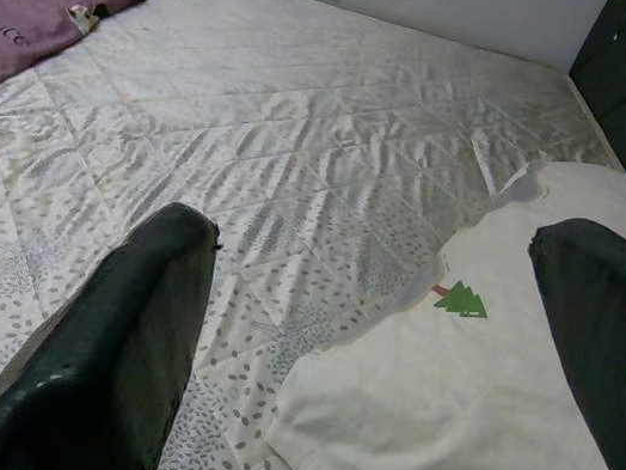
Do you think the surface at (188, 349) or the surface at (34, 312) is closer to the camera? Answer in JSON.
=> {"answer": "surface at (188, 349)"}
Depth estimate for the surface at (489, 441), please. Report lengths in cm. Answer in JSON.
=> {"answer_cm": 33.5}
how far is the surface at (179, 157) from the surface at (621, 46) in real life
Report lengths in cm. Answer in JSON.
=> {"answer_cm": 102.2}
